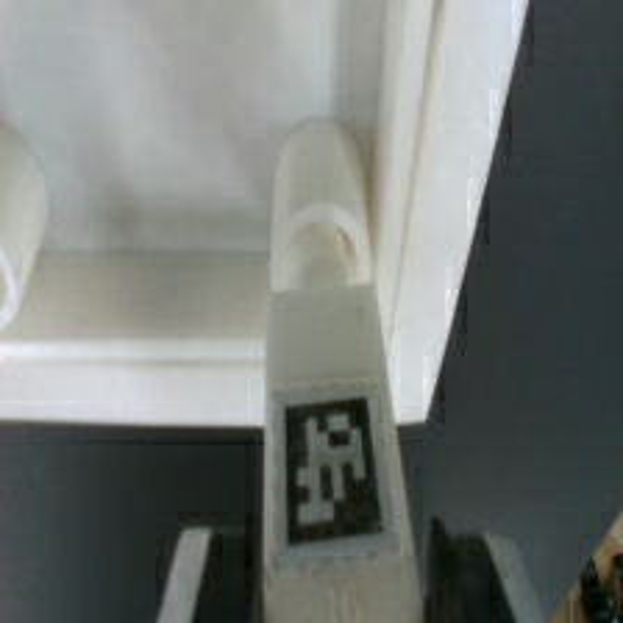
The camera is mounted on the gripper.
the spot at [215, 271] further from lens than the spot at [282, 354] yes
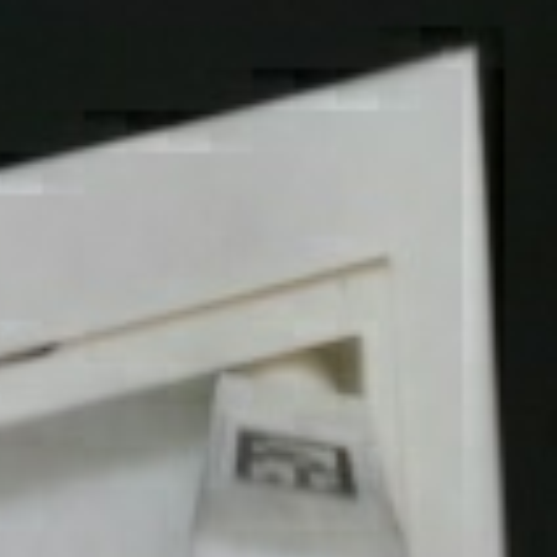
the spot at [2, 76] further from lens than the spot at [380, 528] yes
